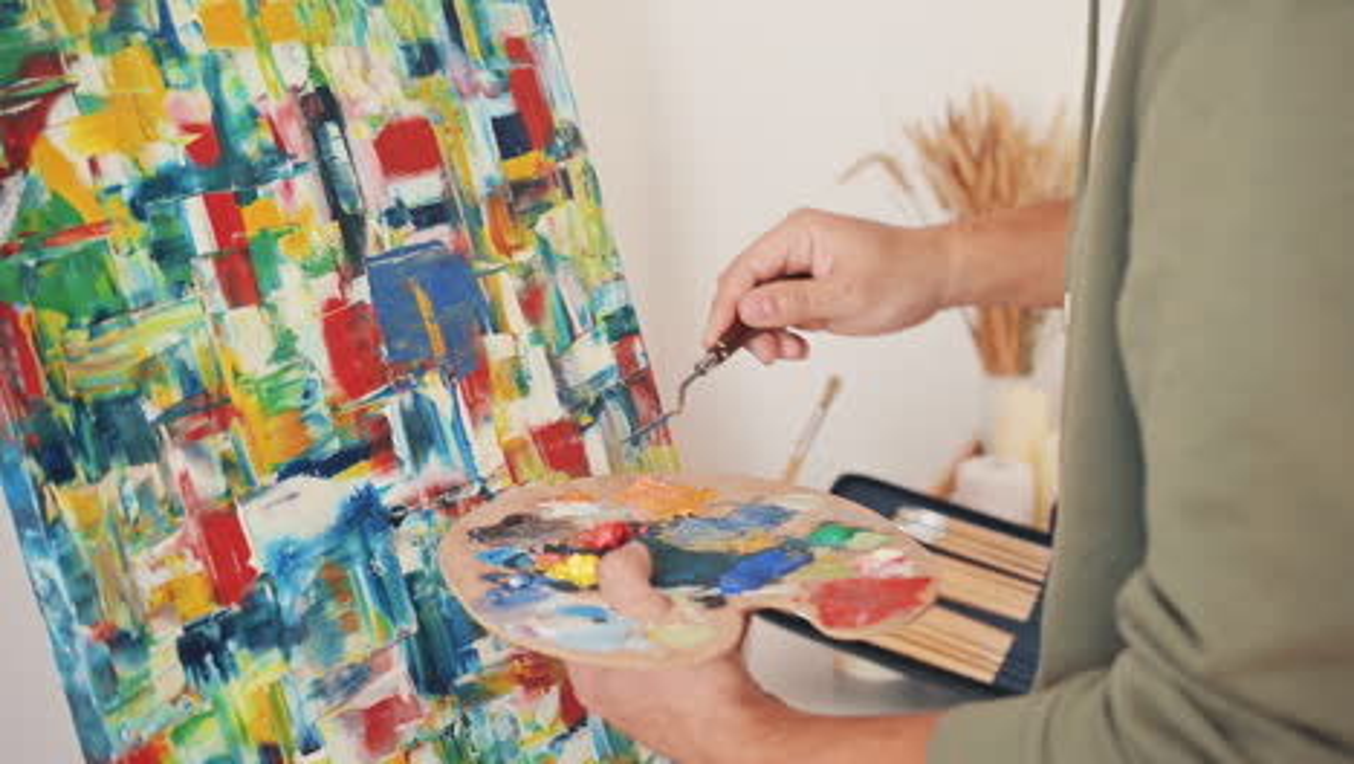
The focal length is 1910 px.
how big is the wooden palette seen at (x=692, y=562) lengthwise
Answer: 27.0 centimeters
